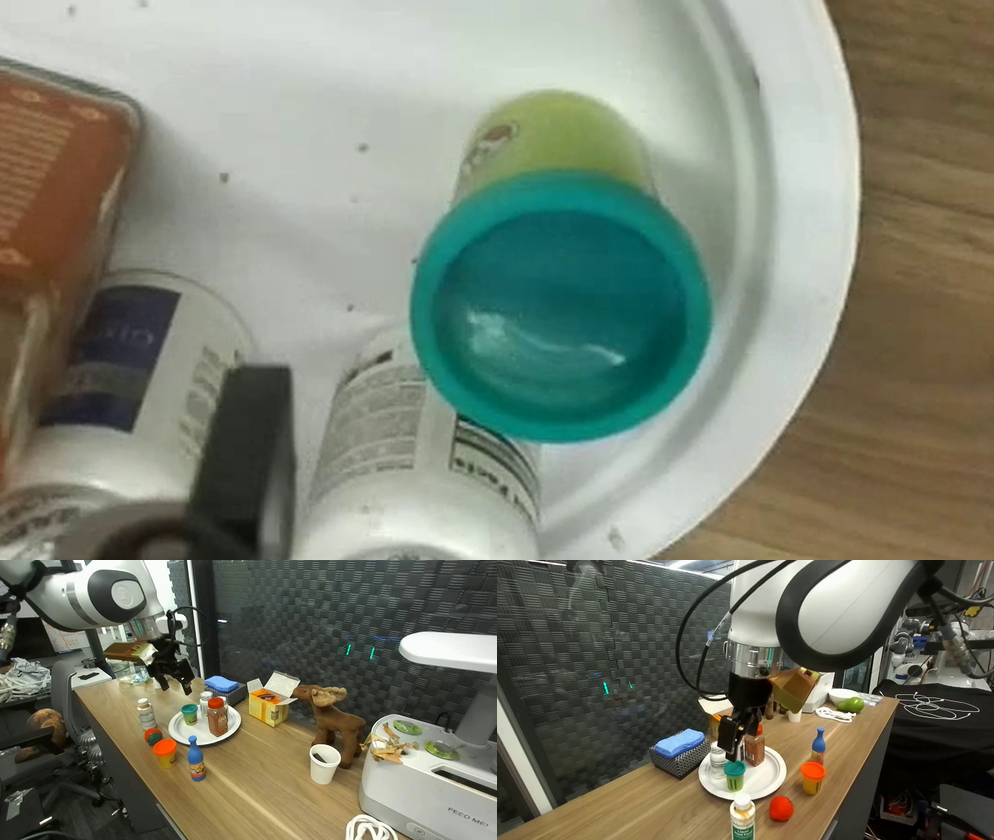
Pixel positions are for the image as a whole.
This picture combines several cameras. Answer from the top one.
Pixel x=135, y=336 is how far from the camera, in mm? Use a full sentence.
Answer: The range from the camera to pixel x=135, y=336 is 271 millimetres.
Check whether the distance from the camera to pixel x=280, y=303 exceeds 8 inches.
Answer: Yes
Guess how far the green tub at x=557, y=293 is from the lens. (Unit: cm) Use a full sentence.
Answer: The green tub at x=557, y=293 sits 23.4 centimetres from the camera.
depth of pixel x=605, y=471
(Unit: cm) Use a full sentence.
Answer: From the viewpoint of this photo, pixel x=605, y=471 is 30.8 centimetres away.
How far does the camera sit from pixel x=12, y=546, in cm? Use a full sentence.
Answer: In camera coordinates, pixel x=12, y=546 has a depth of 22.6 centimetres.
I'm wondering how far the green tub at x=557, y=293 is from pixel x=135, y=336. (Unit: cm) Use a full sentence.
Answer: Measured in 3D, the distance from pixel x=135, y=336 to the green tub at x=557, y=293 is 9.1 centimetres.
